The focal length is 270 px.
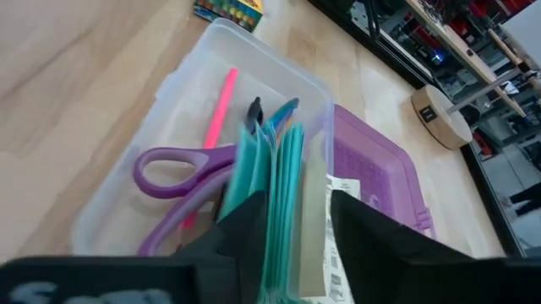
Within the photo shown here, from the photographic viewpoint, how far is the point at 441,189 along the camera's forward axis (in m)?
0.414

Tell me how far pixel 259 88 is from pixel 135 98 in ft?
0.387

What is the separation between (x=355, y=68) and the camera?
453 millimetres

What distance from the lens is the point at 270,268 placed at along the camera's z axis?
0.103 metres

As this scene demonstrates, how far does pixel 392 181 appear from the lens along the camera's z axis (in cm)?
32.5

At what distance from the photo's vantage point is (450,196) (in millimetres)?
420

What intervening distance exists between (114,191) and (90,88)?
84 millimetres

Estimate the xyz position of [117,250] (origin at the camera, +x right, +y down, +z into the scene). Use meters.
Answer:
(-0.080, 0.050, 0.140)

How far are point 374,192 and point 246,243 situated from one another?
0.264 meters

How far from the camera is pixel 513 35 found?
421mm

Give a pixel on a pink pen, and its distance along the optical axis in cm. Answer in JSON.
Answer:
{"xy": [221, 106], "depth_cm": 22.8}

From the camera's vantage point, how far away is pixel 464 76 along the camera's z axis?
3.108 meters

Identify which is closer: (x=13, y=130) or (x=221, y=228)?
(x=221, y=228)

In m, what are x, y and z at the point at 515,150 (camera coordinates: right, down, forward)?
(2.641, -0.029, 2.946)

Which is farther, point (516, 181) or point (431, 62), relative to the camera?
point (431, 62)

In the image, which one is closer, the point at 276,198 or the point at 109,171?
the point at 276,198

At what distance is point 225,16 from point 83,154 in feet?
0.707

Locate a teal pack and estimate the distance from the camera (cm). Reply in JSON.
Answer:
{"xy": [279, 190], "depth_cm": 11.8}

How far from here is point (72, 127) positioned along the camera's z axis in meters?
0.159
